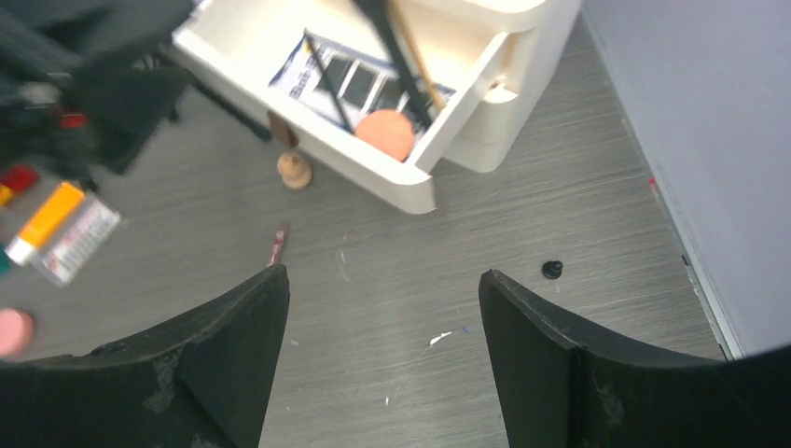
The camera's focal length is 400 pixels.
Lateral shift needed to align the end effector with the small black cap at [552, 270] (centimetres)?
Right 18.3 cm.
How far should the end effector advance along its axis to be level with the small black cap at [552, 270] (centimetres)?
16.9 cm.
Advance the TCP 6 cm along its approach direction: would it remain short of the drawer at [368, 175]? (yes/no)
Yes.
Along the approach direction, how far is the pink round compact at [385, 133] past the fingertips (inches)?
7.9 in.
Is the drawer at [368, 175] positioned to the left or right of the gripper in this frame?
Left.
